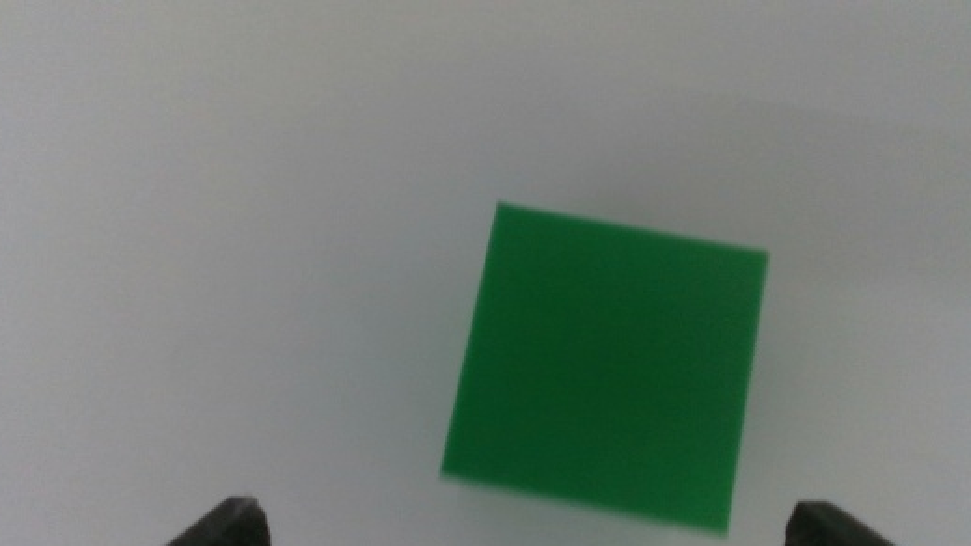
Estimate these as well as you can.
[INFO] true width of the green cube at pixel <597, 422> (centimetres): 5.4
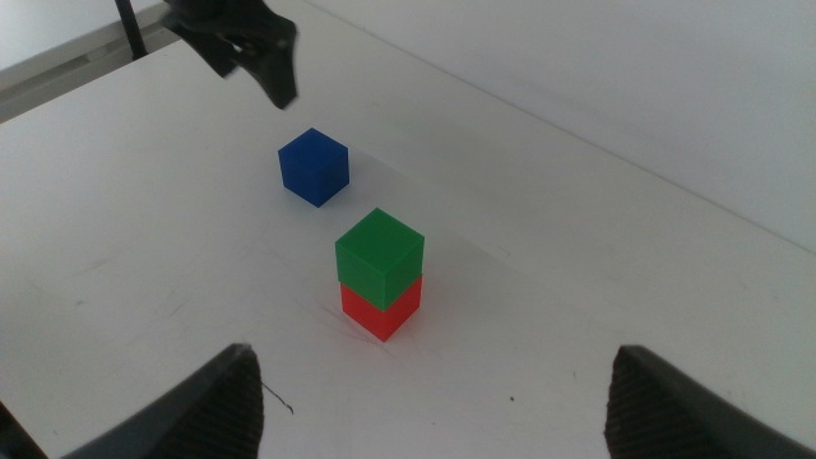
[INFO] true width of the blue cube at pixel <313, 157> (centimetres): 7.4
